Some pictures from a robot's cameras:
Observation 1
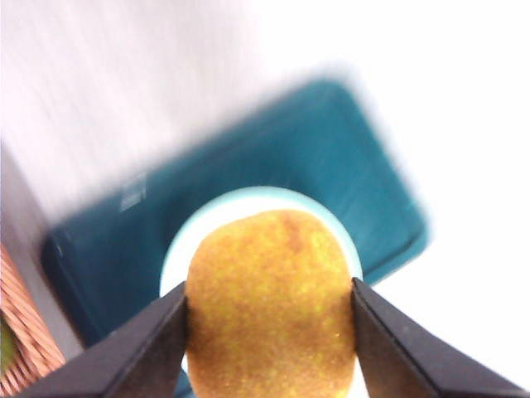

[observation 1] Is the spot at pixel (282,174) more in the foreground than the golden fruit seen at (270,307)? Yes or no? no
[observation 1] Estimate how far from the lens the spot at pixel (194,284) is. Around 10.9 centimetres.
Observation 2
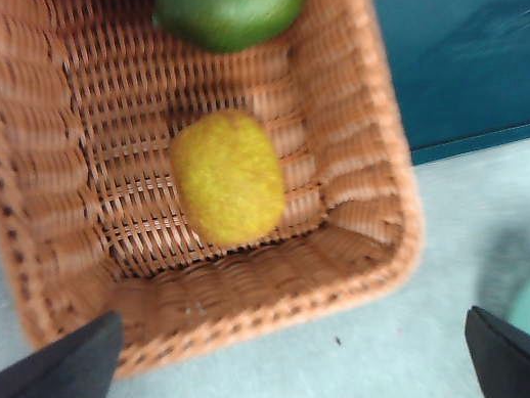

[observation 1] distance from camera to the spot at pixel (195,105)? About 29.7 centimetres from the camera.
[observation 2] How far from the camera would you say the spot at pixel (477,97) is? Estimated at 31.9 centimetres.
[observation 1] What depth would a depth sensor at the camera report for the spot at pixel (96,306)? Maybe 27.3 centimetres.
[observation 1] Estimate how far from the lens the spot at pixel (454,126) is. The spot at pixel (454,126) sits about 31.4 centimetres away.
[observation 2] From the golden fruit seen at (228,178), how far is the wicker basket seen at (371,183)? Roughly 7.8 centimetres.
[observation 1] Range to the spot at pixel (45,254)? The depth is 27.3 centimetres.
